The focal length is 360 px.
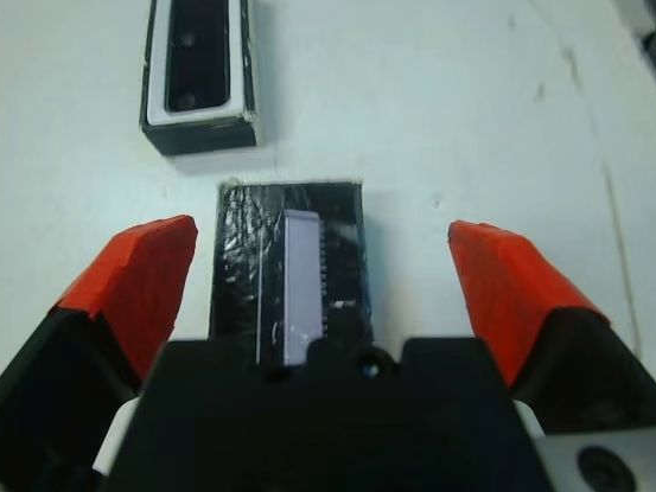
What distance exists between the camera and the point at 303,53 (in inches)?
7.77

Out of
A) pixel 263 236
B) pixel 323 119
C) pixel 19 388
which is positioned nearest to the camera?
pixel 19 388

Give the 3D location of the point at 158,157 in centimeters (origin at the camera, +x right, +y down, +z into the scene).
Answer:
(-8.4, -4.4, 17.8)

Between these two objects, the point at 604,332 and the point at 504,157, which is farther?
the point at 504,157

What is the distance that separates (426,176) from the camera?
166mm

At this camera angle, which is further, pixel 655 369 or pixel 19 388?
pixel 655 369

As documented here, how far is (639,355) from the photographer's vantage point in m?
0.134

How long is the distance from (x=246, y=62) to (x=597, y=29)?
0.184 m

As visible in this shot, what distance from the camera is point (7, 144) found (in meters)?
0.189

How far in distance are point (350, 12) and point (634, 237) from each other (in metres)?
0.182

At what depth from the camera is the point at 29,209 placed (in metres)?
0.174

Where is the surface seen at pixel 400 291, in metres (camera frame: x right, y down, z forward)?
(0.030, 0.019, 0.148)

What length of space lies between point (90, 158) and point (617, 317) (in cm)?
24.9

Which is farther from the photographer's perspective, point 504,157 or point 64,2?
point 64,2

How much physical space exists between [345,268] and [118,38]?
0.669 feet

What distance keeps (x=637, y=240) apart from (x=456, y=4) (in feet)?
0.506

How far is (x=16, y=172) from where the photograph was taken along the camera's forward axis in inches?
7.17

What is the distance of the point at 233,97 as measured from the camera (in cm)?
15.8

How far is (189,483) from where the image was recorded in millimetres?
41

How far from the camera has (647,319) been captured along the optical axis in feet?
0.453

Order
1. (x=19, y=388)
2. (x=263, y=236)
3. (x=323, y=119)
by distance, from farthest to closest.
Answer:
1. (x=323, y=119)
2. (x=263, y=236)
3. (x=19, y=388)

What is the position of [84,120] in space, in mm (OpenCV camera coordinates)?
(-130, -67, 191)

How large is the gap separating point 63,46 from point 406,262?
0.239m
